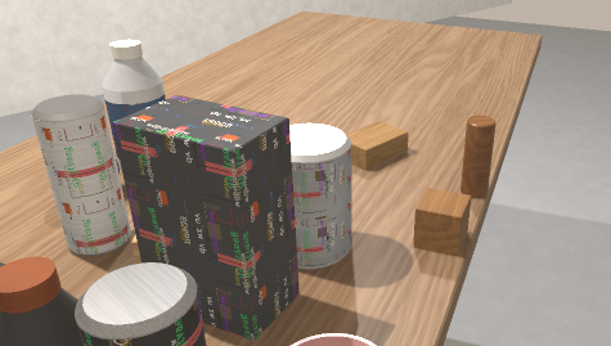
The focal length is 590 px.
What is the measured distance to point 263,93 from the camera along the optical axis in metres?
0.921

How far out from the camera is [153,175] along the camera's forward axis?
0.420 meters

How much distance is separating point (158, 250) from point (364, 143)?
0.985ft

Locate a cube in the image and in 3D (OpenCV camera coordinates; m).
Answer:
(441,221), at (0.121, 0.043, 0.511)

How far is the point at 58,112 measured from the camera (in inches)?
19.56

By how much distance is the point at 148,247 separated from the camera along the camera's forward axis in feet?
1.505

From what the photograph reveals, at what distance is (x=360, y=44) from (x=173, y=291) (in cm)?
94.1

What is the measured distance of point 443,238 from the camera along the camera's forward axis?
518mm

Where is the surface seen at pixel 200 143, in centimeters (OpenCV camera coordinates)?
(-6.5, -1.9, 38.4)

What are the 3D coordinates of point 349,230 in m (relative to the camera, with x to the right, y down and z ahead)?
(0.039, 0.051, 0.520)

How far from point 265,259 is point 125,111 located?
0.998 ft

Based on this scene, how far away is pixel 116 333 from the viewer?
0.268 metres

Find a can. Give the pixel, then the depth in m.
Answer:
(82, 173), 0.515 m

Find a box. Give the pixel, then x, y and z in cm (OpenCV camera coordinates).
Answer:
(215,205), at (-5.8, 2.1, 40.1)

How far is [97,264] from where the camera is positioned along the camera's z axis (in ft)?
1.783

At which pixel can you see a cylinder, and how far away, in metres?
[477,156], 0.587 metres

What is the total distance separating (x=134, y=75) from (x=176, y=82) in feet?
1.068

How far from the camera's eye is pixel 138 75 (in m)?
0.651
